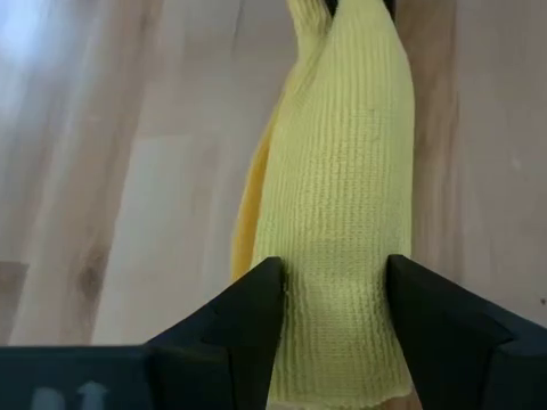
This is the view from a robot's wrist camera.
Note to self: check how much farther the spot at pixel [166, 311] is from the camera than the spot at pixel [501, 294]. No need to be exact. Tell me briefly.
Answer: Approximately 4 cm.
The spot at pixel [119, 60] is how far from the camera? No need to be exact. Tell me briefly.
Answer: 18 cm, roughly.
Give me the depth of the spot at pixel [365, 47]. No need to be exact. Tell me briefly.
Answer: Estimated at 11 cm.
